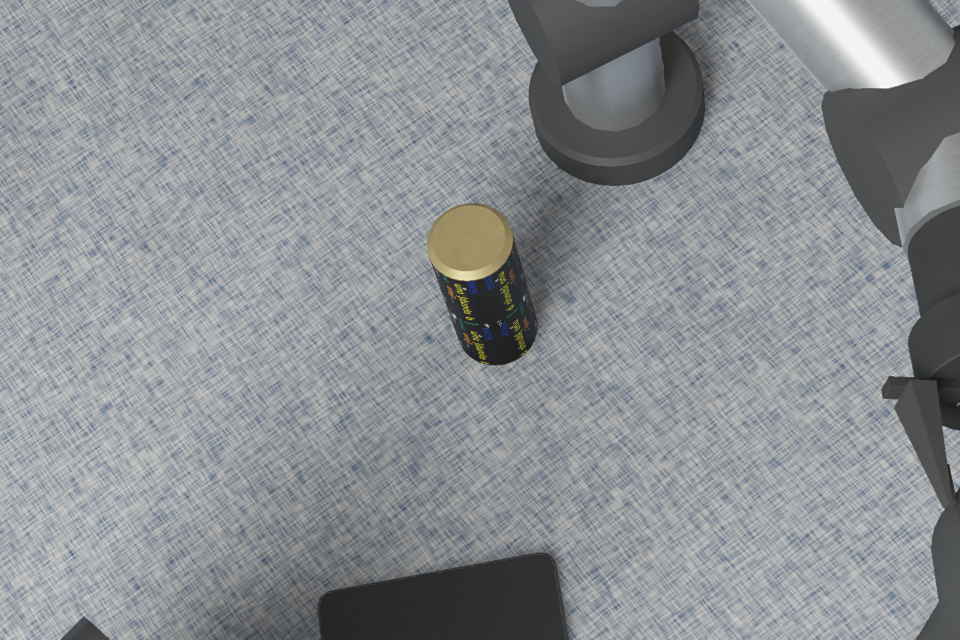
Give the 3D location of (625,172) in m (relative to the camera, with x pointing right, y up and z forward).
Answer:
(0.096, 0.098, 1.584)

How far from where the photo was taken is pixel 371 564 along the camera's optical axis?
1.514 m

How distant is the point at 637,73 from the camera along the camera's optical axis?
1.530 m

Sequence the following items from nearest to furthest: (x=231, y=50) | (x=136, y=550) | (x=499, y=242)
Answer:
(x=499, y=242), (x=136, y=550), (x=231, y=50)

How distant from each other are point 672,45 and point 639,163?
0.089 m

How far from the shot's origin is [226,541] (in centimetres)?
153.5

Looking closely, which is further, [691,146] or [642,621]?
[691,146]

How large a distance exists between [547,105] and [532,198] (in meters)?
0.063

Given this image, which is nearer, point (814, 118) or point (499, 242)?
point (499, 242)

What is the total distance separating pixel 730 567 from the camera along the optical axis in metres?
1.480

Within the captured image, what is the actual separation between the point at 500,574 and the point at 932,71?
0.462 meters

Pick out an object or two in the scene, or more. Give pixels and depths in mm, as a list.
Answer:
- can [483,283]: 1450 mm

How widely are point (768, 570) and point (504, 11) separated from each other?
0.452 meters

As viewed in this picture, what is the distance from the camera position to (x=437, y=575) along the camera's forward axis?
1.496m

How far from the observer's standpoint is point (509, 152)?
5.342 ft

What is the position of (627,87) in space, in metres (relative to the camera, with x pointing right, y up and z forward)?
(0.095, 0.149, 1.538)

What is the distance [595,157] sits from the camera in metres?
1.577

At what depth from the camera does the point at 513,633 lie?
1.473 meters
